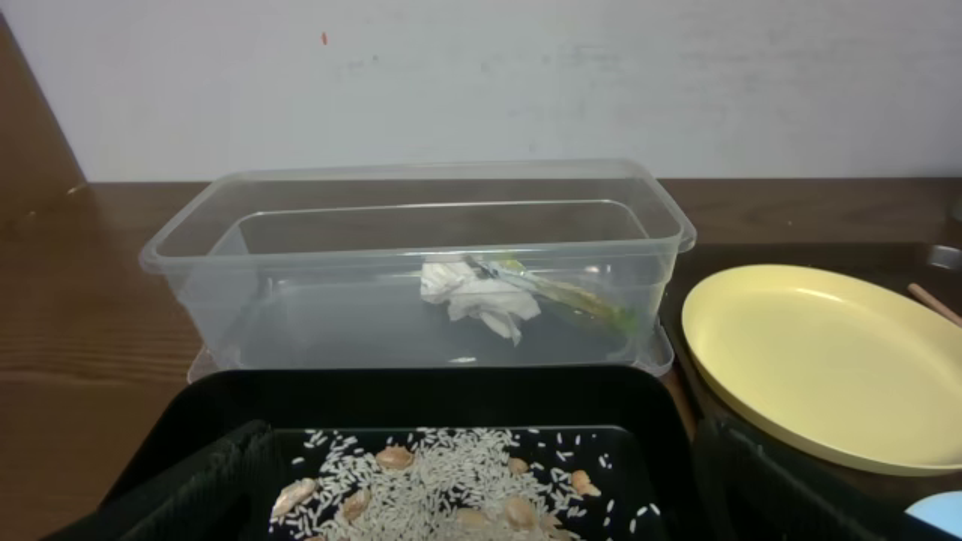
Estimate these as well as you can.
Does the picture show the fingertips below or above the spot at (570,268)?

In the picture, the fingertips are below the spot at (570,268).

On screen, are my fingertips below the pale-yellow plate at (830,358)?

Yes.

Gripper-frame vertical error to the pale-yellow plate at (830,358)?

You'd move 12.4 centimetres down.

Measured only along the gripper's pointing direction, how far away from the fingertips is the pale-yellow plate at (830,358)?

19.8 centimetres or so.

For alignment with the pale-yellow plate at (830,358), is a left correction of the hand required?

no

